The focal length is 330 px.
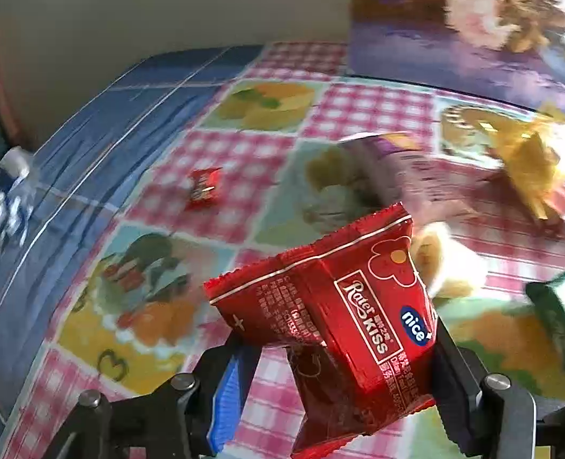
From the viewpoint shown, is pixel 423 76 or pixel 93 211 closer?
pixel 93 211

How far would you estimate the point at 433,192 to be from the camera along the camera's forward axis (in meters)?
0.19

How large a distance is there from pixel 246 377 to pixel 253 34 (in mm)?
549

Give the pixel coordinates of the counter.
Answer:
(69, 380)

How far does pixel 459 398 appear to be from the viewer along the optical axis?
68 millimetres

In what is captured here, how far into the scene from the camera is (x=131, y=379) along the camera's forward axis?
17.7cm

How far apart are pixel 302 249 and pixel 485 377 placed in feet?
0.23

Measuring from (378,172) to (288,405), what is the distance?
15.8 cm

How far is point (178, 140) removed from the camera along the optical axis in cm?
33.4

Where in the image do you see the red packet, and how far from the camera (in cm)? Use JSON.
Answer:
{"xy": [338, 326], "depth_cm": 9.1}

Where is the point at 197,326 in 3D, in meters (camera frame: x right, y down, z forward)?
(-0.055, 0.060, 0.196)

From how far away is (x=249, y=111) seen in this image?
0.35 m

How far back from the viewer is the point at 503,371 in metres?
0.14

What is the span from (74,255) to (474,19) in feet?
1.57

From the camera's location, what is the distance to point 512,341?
15.3cm

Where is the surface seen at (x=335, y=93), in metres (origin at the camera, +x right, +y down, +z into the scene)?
(0.056, -0.155, 0.349)

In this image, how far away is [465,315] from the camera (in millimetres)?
171

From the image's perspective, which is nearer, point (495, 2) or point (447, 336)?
point (447, 336)

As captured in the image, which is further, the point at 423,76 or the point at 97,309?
the point at 423,76
